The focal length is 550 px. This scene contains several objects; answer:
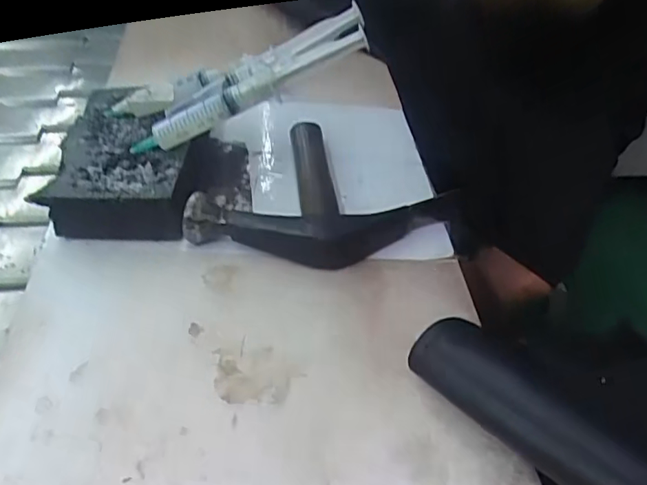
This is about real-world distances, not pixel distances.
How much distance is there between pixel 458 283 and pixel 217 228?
0.472 feet

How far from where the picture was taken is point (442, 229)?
0.353 meters

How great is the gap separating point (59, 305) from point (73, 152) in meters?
0.100

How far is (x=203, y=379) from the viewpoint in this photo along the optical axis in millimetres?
269

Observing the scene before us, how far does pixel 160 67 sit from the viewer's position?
18.84 inches

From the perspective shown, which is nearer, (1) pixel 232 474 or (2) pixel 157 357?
(1) pixel 232 474

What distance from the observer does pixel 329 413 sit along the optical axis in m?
0.257

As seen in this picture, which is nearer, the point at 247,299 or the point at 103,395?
the point at 103,395

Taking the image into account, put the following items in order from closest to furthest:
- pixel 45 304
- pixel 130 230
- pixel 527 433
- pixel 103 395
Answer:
pixel 527 433, pixel 103 395, pixel 45 304, pixel 130 230

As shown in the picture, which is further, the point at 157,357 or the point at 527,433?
the point at 157,357

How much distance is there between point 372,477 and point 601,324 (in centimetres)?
154.8

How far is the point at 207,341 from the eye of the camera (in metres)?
0.283

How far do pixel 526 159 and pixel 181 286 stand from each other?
580 millimetres

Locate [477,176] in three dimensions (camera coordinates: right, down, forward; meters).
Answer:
(0.209, -0.089, 0.745)

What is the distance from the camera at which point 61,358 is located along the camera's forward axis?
0.274 meters

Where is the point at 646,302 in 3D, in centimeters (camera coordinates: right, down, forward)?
(94.6, 17.6, 160.1)

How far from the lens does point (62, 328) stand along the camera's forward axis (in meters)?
0.286

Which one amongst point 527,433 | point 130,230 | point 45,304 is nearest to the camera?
point 527,433

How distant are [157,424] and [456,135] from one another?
49.4cm

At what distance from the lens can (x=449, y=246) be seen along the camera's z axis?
1.131ft

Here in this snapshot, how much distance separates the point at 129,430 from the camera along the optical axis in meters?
0.248

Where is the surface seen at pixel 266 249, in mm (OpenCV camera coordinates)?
(-33, 4, 320)

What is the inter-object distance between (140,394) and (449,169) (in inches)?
21.71
